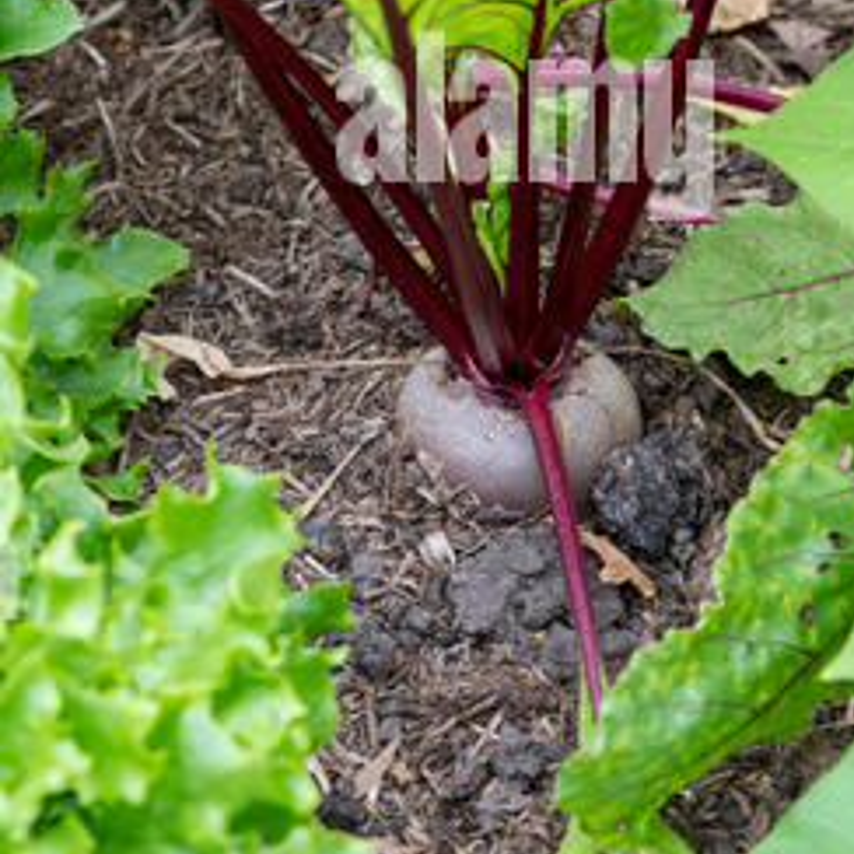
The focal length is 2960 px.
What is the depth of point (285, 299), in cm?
93.8
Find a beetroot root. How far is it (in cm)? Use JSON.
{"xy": [505, 435], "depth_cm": 86.7}
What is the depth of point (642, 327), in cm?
92.0
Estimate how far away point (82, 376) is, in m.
0.862
